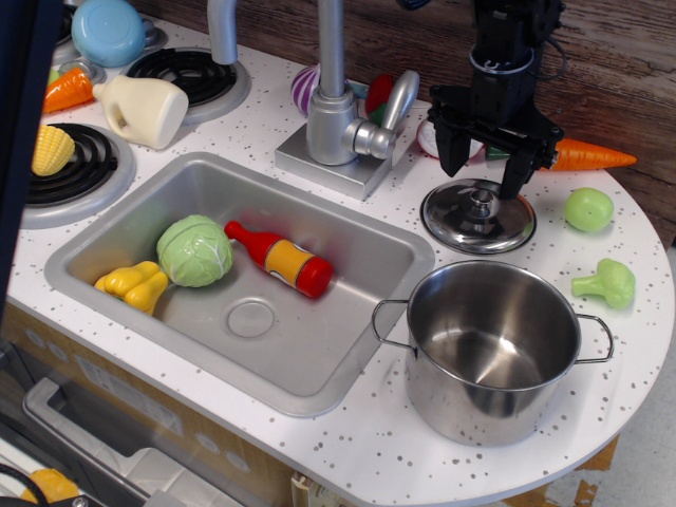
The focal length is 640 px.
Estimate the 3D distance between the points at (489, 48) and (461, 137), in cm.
9.6
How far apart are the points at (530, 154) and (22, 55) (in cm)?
36.0
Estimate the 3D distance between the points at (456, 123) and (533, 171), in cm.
6.8
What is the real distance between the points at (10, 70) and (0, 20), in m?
0.011
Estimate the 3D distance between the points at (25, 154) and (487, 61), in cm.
32.4
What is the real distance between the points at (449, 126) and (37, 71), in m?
0.358
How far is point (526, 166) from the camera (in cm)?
44.8
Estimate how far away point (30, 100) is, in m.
0.152
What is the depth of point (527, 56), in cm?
41.4
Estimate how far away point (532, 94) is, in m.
0.459
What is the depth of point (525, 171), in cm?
45.2
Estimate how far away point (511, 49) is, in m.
0.398
